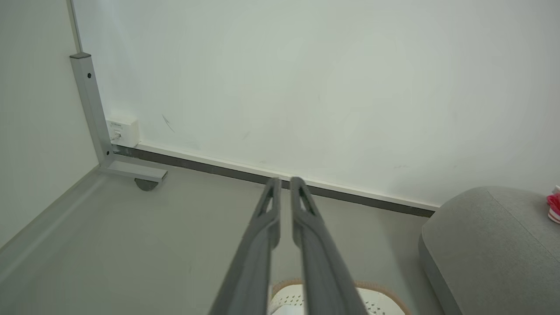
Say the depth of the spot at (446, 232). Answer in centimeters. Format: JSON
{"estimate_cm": 55.6}
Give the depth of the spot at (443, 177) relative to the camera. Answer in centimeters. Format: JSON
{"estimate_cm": 78.5}
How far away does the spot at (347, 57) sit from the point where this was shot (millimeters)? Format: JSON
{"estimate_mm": 577}
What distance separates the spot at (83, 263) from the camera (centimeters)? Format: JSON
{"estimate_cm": 46.9}
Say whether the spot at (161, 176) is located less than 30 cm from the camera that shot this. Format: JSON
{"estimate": false}
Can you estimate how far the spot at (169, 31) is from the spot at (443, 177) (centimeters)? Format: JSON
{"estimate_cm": 102.5}
